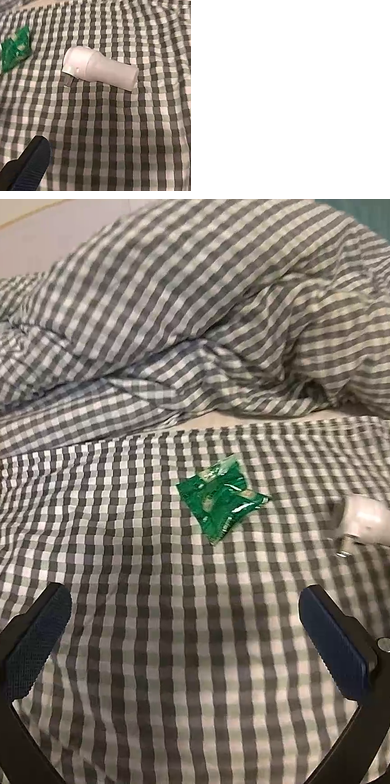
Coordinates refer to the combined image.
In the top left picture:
<question>i need the depth for pixel (64,162)
Give it in inches. Roughly is fine. Number only.</question>
<answer>10</answer>
<question>am i right that pixel (183,64) is further from camera than the green foil packet located at (15,51)
(Y/N)</question>
<answer>N</answer>
<question>Now find how far pixel (183,64) is from the green foil packet located at (15,51). Give it in inches. Roughly is fine. Number only.</question>
<answer>10</answer>
<question>For this image, determine the depth of pixel (153,45). Give it in inches. Roughly is fine. Number only.</question>
<answer>13</answer>
